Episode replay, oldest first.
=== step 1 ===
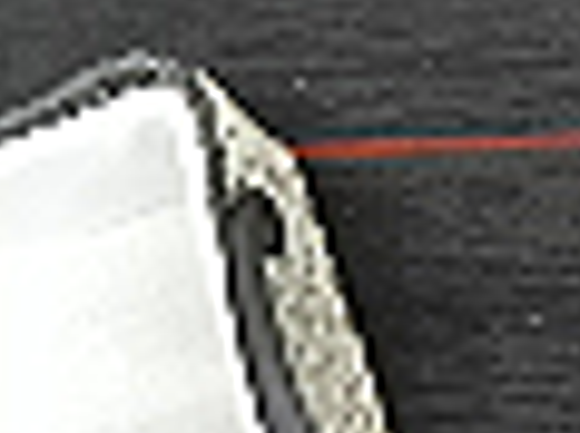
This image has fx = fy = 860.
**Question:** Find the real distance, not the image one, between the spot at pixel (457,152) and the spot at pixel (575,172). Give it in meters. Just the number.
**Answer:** 0.058

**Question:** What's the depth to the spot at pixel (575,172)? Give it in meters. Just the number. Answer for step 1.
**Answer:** 0.477

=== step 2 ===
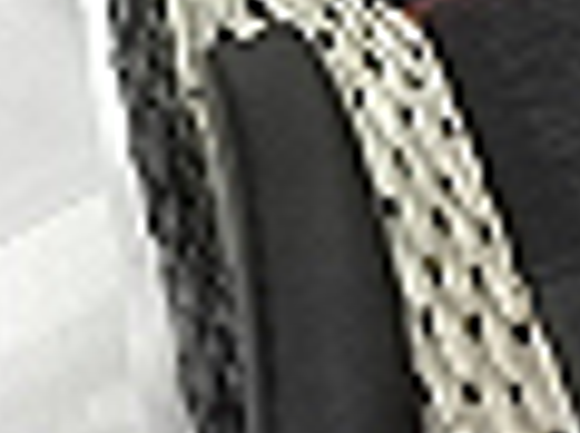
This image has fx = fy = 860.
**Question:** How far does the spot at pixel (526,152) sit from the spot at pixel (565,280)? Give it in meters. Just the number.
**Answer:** 0.096

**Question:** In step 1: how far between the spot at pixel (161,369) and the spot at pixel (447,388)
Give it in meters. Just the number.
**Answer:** 0.152

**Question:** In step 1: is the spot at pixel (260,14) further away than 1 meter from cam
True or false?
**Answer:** false

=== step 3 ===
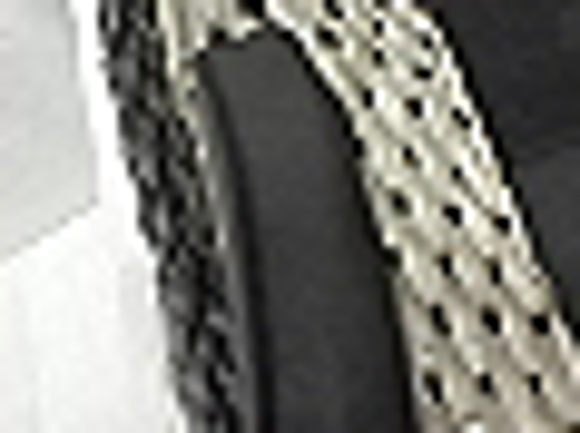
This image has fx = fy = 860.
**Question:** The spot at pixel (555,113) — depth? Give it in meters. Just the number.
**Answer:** 0.874

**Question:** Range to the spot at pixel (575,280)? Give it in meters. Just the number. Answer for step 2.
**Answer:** 0.671

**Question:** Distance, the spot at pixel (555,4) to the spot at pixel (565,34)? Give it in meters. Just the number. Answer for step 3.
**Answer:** 0.031

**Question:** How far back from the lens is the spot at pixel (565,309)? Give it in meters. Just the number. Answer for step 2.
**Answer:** 0.677

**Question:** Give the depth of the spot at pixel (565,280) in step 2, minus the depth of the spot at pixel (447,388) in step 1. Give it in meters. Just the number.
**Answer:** 0.199

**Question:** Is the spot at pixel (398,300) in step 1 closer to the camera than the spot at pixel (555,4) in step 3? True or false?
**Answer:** true

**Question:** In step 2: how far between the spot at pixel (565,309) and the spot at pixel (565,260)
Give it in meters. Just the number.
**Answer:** 0.035

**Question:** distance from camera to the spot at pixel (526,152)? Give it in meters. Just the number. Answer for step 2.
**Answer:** 0.685

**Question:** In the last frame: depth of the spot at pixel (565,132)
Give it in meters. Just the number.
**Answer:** 0.870

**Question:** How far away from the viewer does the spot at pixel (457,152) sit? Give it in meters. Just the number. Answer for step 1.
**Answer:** 0.494

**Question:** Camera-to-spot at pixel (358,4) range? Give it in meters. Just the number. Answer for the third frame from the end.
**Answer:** 0.523

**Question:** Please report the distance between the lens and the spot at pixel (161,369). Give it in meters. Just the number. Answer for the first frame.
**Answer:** 0.494

